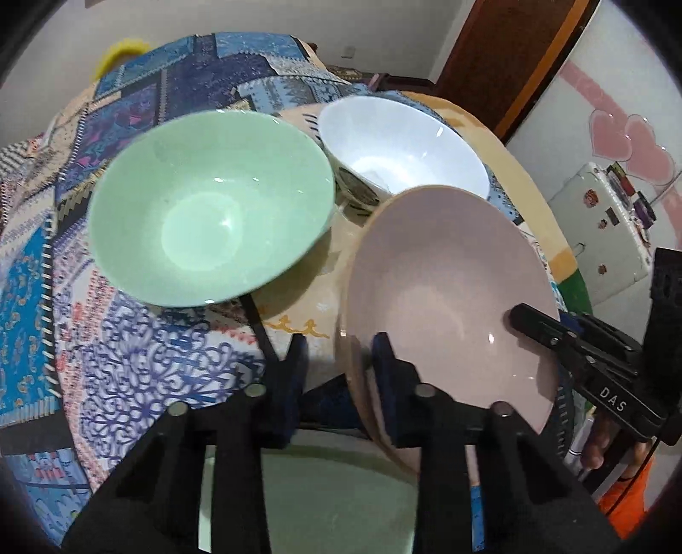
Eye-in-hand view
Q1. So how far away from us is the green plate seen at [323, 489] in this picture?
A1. 90 mm

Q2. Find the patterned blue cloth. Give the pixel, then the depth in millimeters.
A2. [141, 353], 107 mm

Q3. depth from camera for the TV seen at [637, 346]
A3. TV not visible

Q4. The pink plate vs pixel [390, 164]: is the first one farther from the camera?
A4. no

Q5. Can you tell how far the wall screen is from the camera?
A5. not visible

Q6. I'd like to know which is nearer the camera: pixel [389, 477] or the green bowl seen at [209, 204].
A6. pixel [389, 477]

